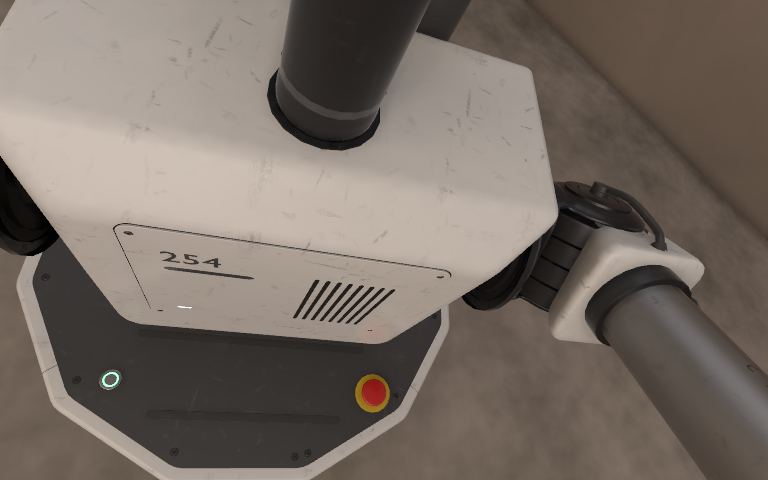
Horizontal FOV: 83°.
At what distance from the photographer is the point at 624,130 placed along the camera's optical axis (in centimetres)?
147.7

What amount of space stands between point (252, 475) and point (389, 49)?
48.2 centimetres

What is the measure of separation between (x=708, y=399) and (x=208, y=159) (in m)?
0.30

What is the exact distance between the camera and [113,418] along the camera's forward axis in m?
0.47

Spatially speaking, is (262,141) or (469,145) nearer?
(262,141)

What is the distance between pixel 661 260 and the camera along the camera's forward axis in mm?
305

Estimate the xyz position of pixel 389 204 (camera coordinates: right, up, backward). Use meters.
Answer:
(0.003, 0.021, -0.257)

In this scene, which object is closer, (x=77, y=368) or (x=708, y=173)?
(x=77, y=368)

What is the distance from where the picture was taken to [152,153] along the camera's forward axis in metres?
0.22

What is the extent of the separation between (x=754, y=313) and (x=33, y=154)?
171.1 centimetres

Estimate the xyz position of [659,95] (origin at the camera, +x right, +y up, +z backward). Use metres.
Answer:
(0.944, 0.495, -1.478)

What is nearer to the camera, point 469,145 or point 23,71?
point 23,71

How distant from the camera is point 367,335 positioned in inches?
17.58

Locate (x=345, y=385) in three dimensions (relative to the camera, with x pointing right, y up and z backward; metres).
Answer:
(-0.050, -0.189, -0.561)

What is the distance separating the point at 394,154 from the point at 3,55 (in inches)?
7.88

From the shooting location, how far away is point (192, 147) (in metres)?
0.22

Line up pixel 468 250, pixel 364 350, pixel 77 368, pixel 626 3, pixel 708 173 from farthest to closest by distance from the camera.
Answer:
pixel 708 173
pixel 626 3
pixel 364 350
pixel 77 368
pixel 468 250

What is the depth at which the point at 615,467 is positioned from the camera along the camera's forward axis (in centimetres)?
93.0

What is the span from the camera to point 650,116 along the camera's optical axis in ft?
5.03

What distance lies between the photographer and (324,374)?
0.56 m

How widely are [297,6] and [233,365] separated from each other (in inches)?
17.62

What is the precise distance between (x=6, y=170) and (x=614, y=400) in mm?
1142

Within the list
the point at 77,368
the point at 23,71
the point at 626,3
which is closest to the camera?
the point at 23,71
